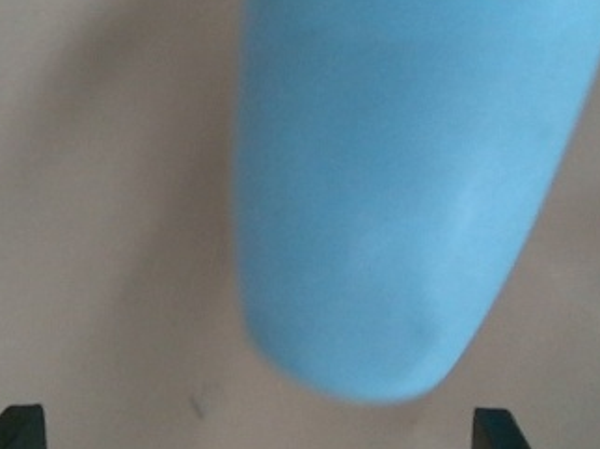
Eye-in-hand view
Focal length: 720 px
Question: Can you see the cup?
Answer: Yes.

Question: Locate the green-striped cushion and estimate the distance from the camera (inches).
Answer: I'd need a view that shows the green-striped cushion, and this one doesn't.

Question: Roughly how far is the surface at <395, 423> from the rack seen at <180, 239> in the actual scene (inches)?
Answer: I don't see any rack in this image.

